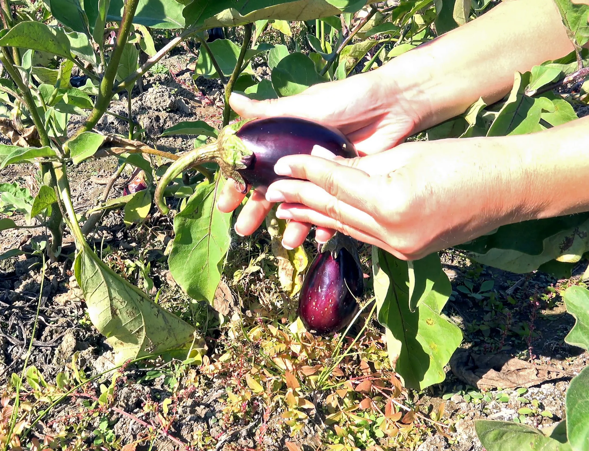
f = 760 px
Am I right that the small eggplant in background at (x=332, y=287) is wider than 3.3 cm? Yes
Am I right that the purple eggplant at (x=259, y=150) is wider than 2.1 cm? Yes
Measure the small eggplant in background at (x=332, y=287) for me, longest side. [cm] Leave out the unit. 7.9
